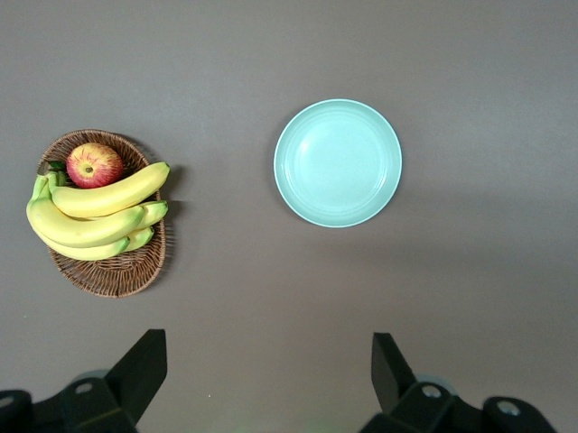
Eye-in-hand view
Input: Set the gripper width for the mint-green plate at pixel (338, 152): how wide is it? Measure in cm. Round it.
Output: 20 centimeters
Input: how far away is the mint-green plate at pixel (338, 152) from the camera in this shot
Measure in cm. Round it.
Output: 56 centimeters
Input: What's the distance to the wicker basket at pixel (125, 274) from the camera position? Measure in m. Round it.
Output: 0.60 meters
